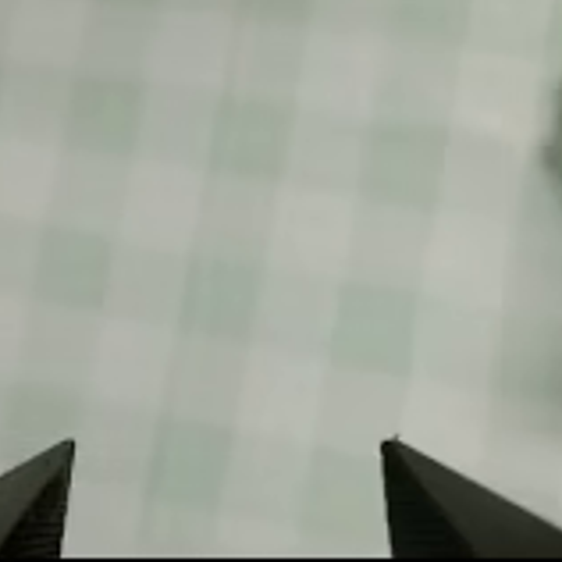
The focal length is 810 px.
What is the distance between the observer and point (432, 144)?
0.416 m

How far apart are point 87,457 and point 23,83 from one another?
0.655 feet

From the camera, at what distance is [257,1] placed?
0.429 meters

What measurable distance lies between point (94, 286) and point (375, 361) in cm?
14.7

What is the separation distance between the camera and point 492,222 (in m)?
0.410

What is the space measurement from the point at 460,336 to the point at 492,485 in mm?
72

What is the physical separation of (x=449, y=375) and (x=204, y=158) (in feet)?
0.538

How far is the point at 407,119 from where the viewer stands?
16.46 inches

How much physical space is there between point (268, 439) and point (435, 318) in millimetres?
101

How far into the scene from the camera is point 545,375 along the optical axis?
399 mm

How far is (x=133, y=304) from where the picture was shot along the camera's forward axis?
0.412 metres

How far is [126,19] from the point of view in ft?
1.411

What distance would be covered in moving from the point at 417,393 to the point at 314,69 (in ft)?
0.563

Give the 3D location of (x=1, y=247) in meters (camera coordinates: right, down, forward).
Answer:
(-0.146, -0.018, 0.418)

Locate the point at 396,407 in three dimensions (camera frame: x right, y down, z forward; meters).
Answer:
(0.056, 0.062, 0.400)

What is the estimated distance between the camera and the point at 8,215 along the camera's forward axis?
1.378 ft

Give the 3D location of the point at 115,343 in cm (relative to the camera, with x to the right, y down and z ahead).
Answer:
(-8.4, 3.2, 41.0)

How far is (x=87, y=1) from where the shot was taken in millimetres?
432
